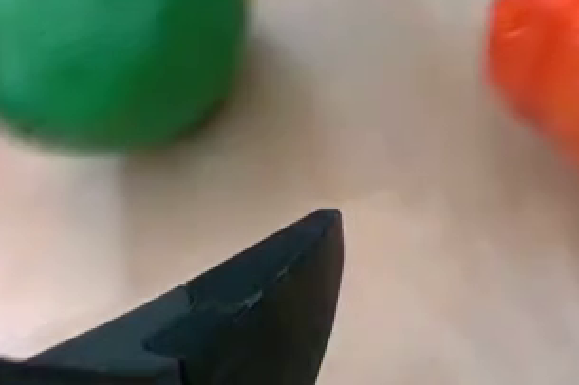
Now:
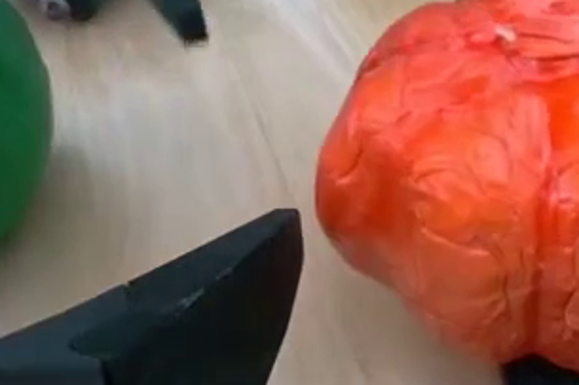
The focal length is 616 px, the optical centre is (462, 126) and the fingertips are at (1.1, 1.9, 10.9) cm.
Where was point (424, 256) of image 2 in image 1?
[578, 101]
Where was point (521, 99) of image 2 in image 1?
out of view
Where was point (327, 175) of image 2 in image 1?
[498, 30]
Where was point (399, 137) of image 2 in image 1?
out of view
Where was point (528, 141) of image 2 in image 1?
out of view
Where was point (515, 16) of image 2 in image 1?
out of view
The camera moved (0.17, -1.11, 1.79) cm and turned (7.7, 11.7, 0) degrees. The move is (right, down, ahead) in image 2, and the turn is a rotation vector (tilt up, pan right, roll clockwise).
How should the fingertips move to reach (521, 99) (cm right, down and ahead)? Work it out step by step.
Same point in image 1: out of view, so can't triangulate
Depth ≈ 9.9 cm
Right of the camera = (x - centre x) * depth / focal length = (521 - 462) * 9.9 / 616 = 0.9 cm
Down from the camera = (y - centre y) * depth / focal length = (99 - 126) * 9.9 / 616 = -0.4 cm
From the fingertips = (right, down, depth) - fingertips = (0.9, -0.4, 9.9) - (1.1, 1.9, 10.9) = (-0.2, -2.3, -1.0) cm
Would the fingertips close on that exact spot? no
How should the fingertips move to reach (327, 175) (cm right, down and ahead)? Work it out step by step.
Same point in image 1: (498, 30)
Lens distortion: small
Without the rotation = (498, 30) rotated by (-7.7, -11.7, 0) degrees = (372, 113)
Shift in y = 113 - 175 = -62 px
Pixels from centre = 113 - 126 = -13 px
Depth = (focal length * move down - pixels from centre * move ahead) / shift = (616 * (-1.11) - (-13) * 1.79) / (-62) = (-683.76 - (-23.27)) / (-62) = -660.49 / (-62) = 10.7 cm
Right of the camera = (x - centre x) * depth / focal length = (327 - 462) * 10.7 / 616 = -2.3 cm
Down from the camera = (y - centre y) * depth / focal length = (175 - 126) * 10.7 / 616 = 0.9 cm
From the fingertips = (right, down, depth) - fingertips = (-2.3, 0.9, 10.7) - (1.1, 1.9, 10.9) = (-3.4, -1.0, -0.2) cm
Would the fingertips close on that exact spot? maybe
